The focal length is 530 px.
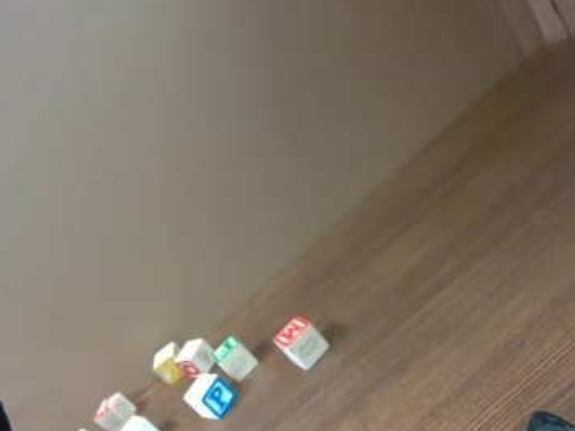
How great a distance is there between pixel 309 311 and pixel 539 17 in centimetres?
47.5

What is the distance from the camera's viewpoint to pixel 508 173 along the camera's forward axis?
0.50 meters

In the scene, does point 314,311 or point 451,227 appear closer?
point 451,227

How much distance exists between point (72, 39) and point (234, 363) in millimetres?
363

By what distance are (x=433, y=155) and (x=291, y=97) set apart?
183 millimetres

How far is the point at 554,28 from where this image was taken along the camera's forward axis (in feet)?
2.22

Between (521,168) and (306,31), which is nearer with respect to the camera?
(521,168)

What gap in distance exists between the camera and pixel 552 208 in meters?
0.42

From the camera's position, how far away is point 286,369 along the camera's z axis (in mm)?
473

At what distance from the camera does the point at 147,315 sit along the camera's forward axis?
61.5 centimetres

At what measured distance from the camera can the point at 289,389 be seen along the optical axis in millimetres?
447

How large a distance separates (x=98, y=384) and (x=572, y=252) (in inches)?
20.31

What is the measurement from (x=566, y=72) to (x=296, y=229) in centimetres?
34.4

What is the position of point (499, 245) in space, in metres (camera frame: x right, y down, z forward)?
(0.167, 0.024, 0.425)

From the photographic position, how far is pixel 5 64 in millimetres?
521

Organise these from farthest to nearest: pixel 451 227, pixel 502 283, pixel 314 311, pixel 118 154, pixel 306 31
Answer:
1. pixel 306 31
2. pixel 118 154
3. pixel 314 311
4. pixel 451 227
5. pixel 502 283

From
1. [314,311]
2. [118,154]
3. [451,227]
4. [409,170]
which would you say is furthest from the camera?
[409,170]

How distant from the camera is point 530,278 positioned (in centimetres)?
37.5

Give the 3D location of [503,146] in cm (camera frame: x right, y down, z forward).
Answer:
(22.0, -7.0, 55.2)

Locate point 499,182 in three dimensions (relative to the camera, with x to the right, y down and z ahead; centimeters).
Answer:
(19.6, -3.0, 50.2)

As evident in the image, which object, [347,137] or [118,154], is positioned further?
[347,137]

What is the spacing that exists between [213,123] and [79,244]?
0.20m

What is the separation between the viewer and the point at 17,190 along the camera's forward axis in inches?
21.43
